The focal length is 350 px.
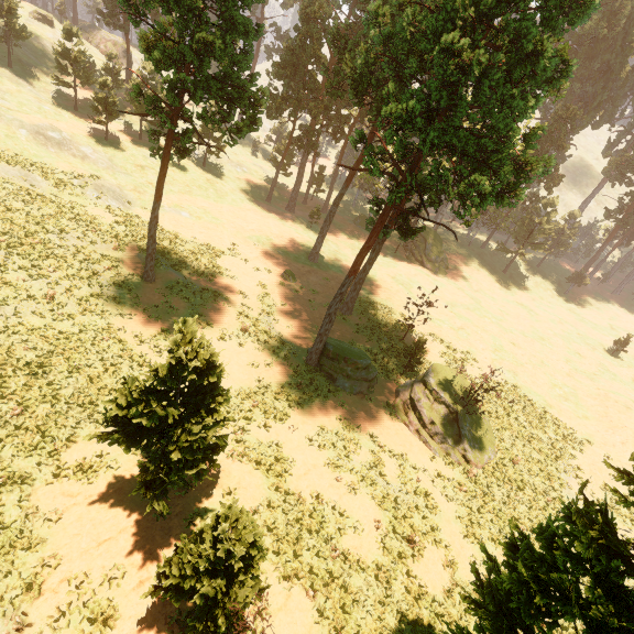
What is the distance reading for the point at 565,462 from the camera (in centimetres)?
2776

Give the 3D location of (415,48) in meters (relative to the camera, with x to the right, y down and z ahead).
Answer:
(5.62, -15.36, 20.17)

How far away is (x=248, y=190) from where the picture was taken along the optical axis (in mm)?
51397

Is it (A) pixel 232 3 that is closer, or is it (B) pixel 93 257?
(A) pixel 232 3

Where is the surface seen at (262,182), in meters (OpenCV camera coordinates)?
(-9.14, -22.47, 58.10)

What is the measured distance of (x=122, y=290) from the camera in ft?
79.6

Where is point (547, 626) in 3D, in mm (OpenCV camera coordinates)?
(5809, 7823, 9194)

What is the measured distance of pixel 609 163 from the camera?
60.4 meters

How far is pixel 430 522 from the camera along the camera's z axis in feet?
64.1

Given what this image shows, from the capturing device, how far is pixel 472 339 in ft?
131

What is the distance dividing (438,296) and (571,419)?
1975cm

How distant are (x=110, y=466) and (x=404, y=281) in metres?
39.7

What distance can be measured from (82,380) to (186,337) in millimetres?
10715

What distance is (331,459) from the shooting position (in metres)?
20.1

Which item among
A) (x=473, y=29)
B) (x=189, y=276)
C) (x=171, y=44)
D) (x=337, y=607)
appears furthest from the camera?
(x=189, y=276)

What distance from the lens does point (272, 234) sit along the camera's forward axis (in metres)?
42.1

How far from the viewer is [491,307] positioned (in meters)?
50.8

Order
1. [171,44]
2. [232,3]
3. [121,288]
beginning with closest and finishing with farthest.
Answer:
[232,3], [171,44], [121,288]

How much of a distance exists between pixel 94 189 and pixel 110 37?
55674 millimetres

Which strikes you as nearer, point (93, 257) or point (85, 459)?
point (85, 459)

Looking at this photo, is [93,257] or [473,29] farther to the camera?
[93,257]

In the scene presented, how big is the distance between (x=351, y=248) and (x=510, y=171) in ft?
117

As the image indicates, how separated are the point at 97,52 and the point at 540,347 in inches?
3393
